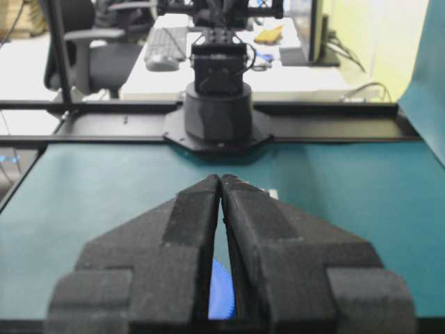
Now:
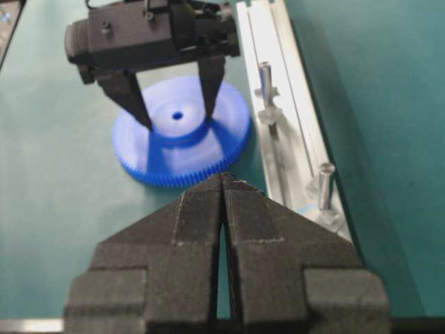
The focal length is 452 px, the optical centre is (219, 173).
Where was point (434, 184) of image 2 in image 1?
out of view
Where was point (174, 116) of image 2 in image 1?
hidden
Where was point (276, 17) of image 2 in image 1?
hidden
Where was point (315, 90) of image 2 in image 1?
hidden
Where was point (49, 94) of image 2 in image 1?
[40, 238]
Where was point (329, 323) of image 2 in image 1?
on the gripper
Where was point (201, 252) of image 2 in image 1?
on the gripper
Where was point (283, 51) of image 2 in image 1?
hidden
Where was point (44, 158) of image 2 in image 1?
[18, 300]
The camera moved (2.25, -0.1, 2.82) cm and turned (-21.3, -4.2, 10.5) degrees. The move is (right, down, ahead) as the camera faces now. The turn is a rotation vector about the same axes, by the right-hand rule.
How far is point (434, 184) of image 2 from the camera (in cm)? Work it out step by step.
In image 1: out of view, so can't triangulate
Estimated depth ≈ 37.5 cm
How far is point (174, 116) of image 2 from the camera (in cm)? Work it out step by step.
In image 1: hidden, so can't triangulate
Estimated depth ≈ 44.3 cm
